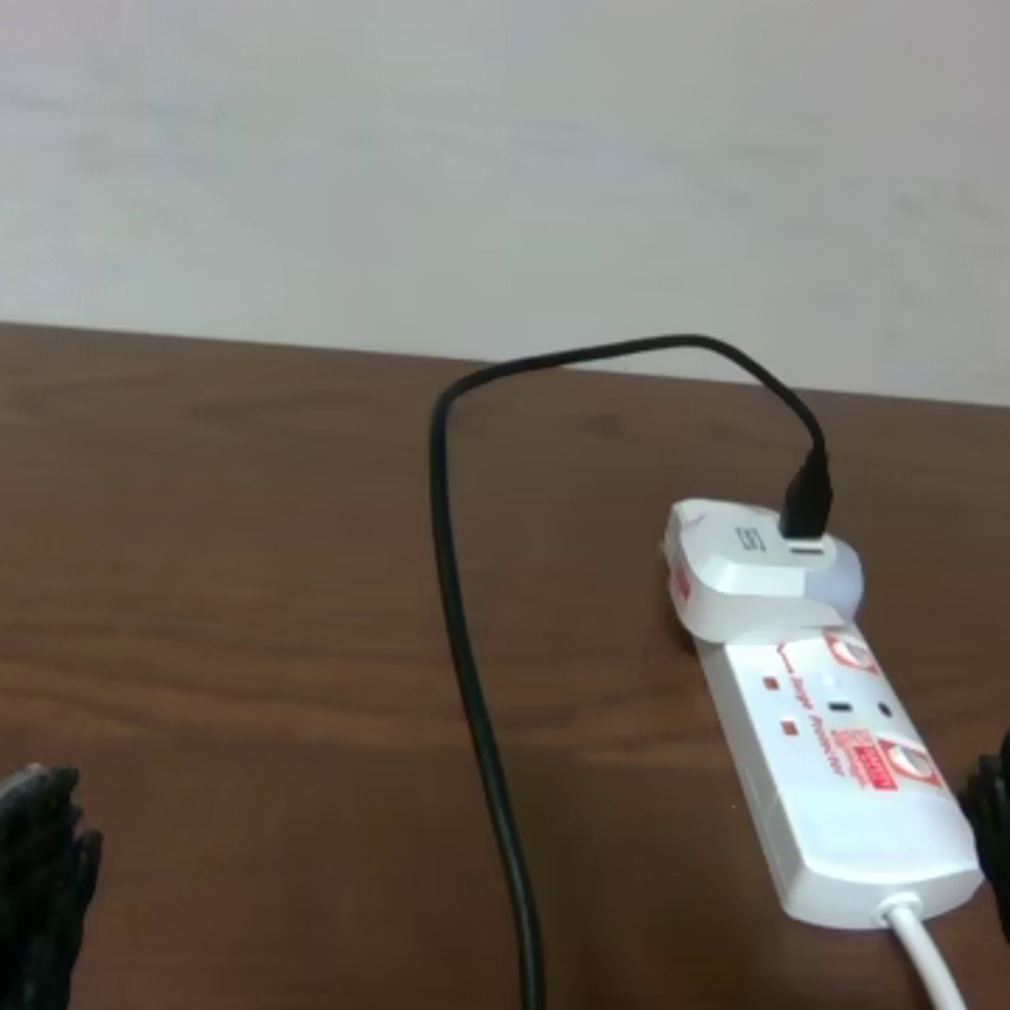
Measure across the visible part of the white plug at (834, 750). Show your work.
Physical size ≈ 16.1 cm
Edges: (746, 506), (901, 936)
Apparent size = √((901 - 746)² + (936 - 506)²) = 457 px
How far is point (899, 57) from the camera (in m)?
0.530
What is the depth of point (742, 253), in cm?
59.1
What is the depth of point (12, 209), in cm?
56.2
